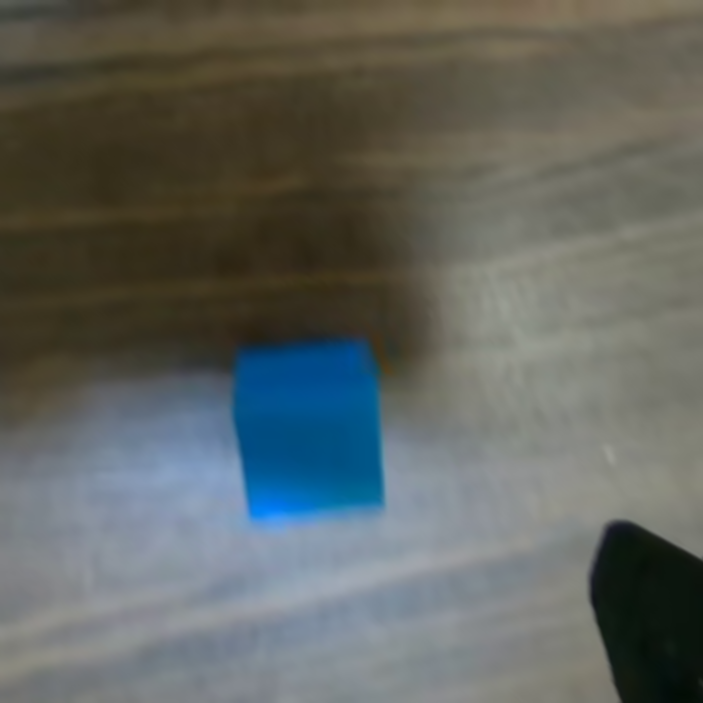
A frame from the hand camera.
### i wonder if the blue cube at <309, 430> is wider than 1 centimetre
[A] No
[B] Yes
[B] Yes

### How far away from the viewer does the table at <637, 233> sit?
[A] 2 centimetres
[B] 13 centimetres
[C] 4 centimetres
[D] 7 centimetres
[B] 13 centimetres

